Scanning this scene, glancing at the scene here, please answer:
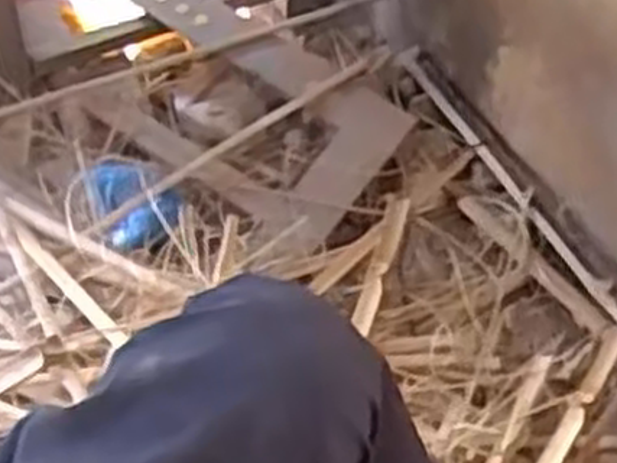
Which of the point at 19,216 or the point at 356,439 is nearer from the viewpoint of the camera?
the point at 356,439

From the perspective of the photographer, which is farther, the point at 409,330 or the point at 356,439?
the point at 409,330

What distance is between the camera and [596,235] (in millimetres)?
1242

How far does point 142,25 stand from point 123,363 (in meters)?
0.935

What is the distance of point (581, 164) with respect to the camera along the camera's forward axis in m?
1.239

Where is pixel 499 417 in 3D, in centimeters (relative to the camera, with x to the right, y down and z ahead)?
(18.2, 17.9, 110.2)

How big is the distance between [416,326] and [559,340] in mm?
146

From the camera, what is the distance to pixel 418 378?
1.150 metres

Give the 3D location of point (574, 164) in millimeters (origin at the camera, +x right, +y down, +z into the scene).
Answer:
(282, -71, 1251)

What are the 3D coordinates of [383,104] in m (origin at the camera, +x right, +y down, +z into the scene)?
(0.083, -0.143, 1.314)

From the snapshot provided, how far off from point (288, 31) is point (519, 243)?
38.7 cm

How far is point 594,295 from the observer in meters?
1.198

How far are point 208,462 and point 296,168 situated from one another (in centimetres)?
84.2

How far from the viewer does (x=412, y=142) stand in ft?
4.395

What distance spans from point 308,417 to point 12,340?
701 millimetres

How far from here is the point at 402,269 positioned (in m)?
1.240

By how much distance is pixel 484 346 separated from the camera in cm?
117.5

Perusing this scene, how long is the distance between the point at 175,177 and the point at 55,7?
36.9 centimetres

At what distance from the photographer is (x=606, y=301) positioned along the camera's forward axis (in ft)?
3.886

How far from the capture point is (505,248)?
1255mm
